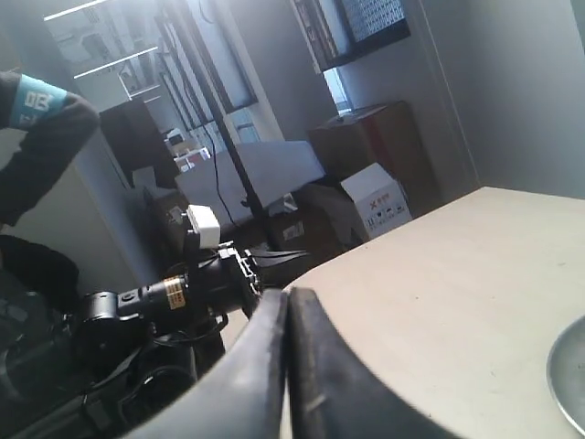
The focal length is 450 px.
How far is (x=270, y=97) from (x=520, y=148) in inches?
75.49

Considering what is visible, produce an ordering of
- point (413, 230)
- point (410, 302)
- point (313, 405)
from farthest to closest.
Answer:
point (413, 230) → point (410, 302) → point (313, 405)

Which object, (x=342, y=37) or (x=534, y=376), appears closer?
(x=534, y=376)

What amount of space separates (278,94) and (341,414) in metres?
3.16

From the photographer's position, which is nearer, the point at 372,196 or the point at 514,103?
the point at 514,103

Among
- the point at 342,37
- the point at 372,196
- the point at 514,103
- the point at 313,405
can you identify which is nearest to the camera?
the point at 313,405

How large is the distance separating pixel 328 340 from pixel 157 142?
267.5 centimetres

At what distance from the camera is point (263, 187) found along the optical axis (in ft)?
7.17

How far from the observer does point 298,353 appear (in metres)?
0.09

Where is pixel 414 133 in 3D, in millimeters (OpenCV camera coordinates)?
(635, -346, 2328)

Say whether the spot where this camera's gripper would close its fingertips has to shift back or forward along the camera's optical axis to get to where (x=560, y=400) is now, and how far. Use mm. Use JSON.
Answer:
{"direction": "forward", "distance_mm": 311}

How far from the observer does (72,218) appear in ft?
4.23

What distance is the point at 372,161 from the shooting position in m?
2.27

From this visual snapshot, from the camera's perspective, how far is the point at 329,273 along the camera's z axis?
986mm

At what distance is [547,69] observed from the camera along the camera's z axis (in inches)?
53.16

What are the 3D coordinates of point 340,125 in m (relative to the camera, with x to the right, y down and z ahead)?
(0.265, -0.407, 2.431)

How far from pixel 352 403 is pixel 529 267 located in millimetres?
727

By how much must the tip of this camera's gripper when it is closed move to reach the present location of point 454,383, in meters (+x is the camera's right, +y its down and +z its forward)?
(0.190, 0.180, 0.406)

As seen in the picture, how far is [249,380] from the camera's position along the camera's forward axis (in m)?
0.07

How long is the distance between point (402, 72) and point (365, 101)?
48.6cm

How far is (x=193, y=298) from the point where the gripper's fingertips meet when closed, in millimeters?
465

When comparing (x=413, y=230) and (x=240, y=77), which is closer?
(x=413, y=230)

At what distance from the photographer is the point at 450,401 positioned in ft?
1.65

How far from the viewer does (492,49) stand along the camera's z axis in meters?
1.53

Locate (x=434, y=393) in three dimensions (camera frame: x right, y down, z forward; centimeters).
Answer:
(16.5, 22.2, 52.4)

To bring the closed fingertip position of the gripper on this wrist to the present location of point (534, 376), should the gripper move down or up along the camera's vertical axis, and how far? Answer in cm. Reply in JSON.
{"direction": "down", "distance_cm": 15.7}

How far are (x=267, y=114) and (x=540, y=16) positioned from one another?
212.4cm
